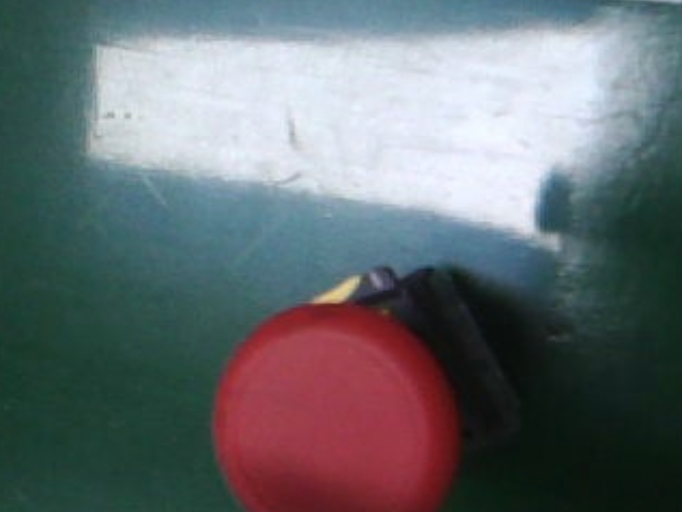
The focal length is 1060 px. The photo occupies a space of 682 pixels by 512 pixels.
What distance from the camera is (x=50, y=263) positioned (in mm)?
248

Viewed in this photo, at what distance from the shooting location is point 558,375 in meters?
0.219

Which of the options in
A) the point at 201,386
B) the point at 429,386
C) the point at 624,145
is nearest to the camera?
the point at 429,386

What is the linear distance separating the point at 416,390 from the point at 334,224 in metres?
0.078

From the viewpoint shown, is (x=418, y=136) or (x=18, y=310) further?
(x=18, y=310)

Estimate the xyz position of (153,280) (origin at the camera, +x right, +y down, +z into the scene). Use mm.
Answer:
(-43, 6, 241)

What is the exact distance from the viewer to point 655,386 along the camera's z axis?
21.4cm

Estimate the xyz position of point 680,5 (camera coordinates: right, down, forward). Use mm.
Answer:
(67, -49, 212)

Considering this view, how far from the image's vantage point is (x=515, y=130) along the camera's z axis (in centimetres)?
22.0

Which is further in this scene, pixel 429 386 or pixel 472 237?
pixel 472 237

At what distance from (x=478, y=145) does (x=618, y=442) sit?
6.8 centimetres

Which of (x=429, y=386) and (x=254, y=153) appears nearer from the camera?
(x=429, y=386)

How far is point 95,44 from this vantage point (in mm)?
243

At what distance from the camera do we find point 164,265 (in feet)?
0.789

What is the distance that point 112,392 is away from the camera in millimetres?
245

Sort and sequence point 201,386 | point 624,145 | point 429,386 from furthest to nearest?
point 201,386
point 624,145
point 429,386

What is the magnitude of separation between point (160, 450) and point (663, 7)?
0.144 m

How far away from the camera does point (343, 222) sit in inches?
9.05

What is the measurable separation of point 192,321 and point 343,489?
88 mm

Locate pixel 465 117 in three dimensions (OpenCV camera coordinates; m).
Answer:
(0.026, -0.029, 0.223)

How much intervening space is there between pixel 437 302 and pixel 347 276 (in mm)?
24

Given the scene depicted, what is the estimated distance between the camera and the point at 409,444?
0.517 ft

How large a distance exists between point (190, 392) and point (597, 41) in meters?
0.116
